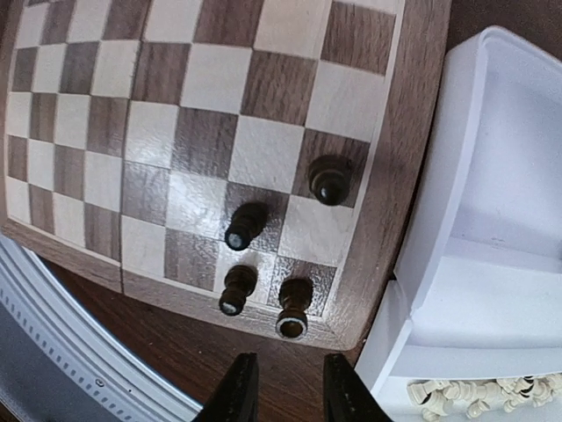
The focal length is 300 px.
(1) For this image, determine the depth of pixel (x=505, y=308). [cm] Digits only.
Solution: 16.2
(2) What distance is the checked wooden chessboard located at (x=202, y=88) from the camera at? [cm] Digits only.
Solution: 12.5
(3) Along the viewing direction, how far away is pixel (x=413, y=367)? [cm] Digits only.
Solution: 15.5
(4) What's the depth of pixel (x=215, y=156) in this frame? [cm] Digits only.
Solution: 13.3
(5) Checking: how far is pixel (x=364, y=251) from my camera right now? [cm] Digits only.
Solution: 13.9
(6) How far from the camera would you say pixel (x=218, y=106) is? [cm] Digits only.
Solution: 12.7
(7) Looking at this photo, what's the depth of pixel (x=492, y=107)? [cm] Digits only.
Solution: 13.1
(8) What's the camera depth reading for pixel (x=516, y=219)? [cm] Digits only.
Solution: 14.6
